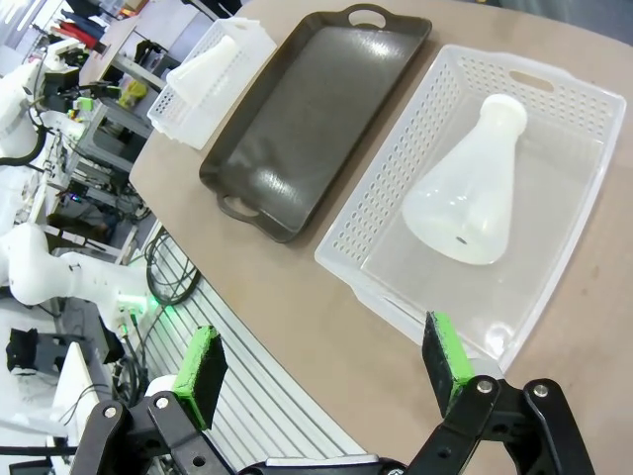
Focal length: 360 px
### I need to know which is nearer the camera, pixel (161,43) or pixel (315,133).
a) pixel (315,133)
b) pixel (161,43)
a) pixel (315,133)

### I need to know which is nearer the camera, pixel (512,308) or pixel (519,47).
a) pixel (519,47)
b) pixel (512,308)
b) pixel (512,308)

### I need to know which is nearer the camera, pixel (466,413) or pixel (146,195).
a) pixel (466,413)
b) pixel (146,195)
a) pixel (466,413)

### What's the z-distance of pixel (276,194) from the camera?
a) 95.1 centimeters
b) 52.1 centimeters
b) 52.1 centimeters

### If you stretched a string from pixel (276,194) straight to pixel (512,308), how long would it be?
a) 35.6 centimeters
b) 21.5 centimeters
a) 35.6 centimeters

### Tell me the distance between pixel (466,413) and pixel (161,43).
a) 466.6 centimeters
b) 962.2 centimeters
a) 466.6 centimeters

